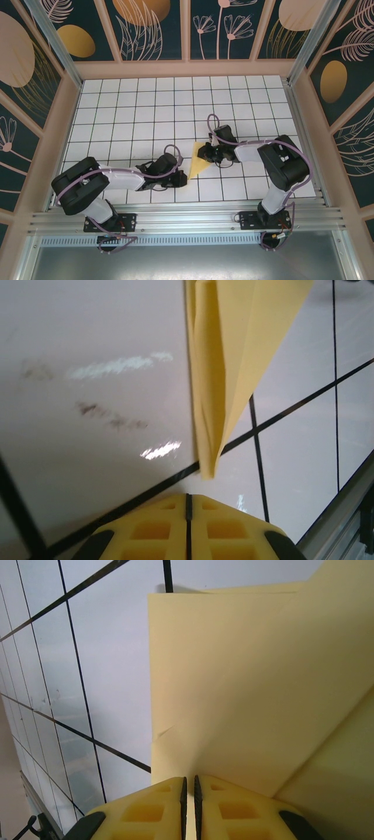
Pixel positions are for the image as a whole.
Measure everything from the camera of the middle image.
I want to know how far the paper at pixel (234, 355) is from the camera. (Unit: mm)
About 102mm from the camera.
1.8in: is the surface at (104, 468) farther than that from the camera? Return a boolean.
true
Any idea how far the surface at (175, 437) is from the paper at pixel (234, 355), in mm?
I get 45mm.
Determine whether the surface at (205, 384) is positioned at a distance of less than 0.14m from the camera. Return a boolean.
true
